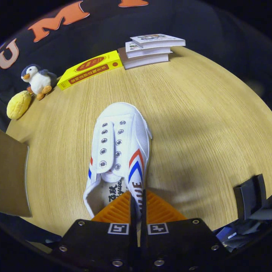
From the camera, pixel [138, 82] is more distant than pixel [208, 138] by 11.2 cm.
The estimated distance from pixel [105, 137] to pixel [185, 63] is 35.6 cm.
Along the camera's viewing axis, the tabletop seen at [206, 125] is 19.4 cm out.
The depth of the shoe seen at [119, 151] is 15.6 cm.
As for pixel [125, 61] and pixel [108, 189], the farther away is pixel [125, 61].
